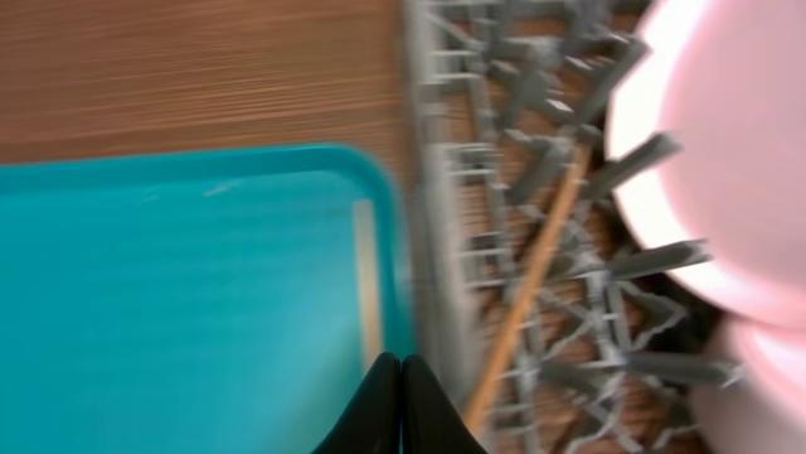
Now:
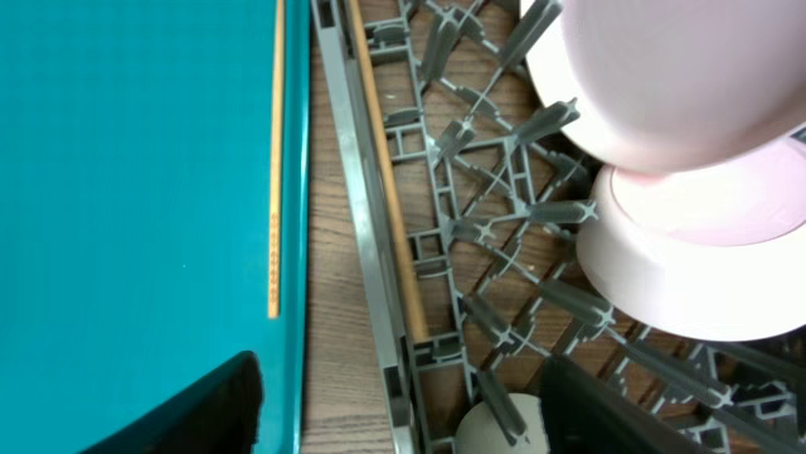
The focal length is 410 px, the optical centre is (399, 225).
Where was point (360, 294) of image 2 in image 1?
out of view
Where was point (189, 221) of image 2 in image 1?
out of view
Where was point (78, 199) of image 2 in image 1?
out of view
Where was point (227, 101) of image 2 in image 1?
[281, 359]
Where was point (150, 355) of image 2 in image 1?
out of view
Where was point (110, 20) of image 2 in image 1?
[144, 293]
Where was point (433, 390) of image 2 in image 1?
out of view
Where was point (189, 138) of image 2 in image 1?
[242, 412]
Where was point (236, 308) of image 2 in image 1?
out of view
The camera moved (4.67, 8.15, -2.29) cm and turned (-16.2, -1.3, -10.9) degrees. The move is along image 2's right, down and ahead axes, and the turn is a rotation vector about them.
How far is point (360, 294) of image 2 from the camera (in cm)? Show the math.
In image 1: out of view, so can't triangulate
Depth ≈ 29.0 cm
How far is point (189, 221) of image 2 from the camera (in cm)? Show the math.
In image 1: out of view, so can't triangulate
Depth ≈ 28.7 cm
